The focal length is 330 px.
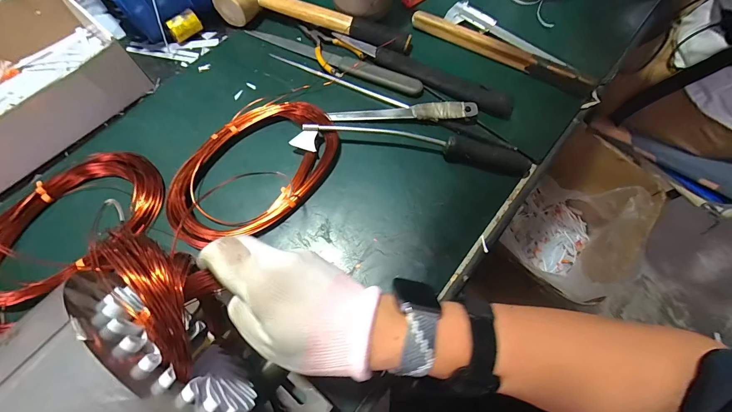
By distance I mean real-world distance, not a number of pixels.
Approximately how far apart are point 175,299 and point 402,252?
23.3 cm

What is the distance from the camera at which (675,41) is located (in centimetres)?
73.5

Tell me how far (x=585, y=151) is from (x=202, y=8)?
0.915 metres

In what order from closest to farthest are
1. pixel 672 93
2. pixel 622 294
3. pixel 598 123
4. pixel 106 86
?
pixel 106 86, pixel 672 93, pixel 598 123, pixel 622 294

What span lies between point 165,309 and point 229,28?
0.482 meters

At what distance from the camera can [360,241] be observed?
1.205ft

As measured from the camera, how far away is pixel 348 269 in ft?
1.159

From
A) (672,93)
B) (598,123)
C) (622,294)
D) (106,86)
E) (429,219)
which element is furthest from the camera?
(622,294)

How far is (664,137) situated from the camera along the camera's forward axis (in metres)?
0.752

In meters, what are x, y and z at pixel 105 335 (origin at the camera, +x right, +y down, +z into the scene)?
(-0.130, 0.065, 0.163)

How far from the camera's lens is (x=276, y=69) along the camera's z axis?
18.32 inches

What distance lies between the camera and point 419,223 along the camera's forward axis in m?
0.372

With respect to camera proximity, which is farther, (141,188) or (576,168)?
(576,168)

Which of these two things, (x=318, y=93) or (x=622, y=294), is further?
(x=622, y=294)

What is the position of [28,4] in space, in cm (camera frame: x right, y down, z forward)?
(-46.1, -27.5, 44.5)

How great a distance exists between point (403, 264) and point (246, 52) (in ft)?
1.257

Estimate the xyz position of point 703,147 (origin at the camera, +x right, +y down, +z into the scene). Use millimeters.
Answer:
(781, -134, 754)

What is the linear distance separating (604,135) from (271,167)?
0.851 metres

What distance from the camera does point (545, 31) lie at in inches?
19.34

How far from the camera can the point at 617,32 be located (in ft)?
1.879

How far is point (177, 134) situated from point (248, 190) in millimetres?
137

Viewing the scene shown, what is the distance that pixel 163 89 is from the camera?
462 millimetres
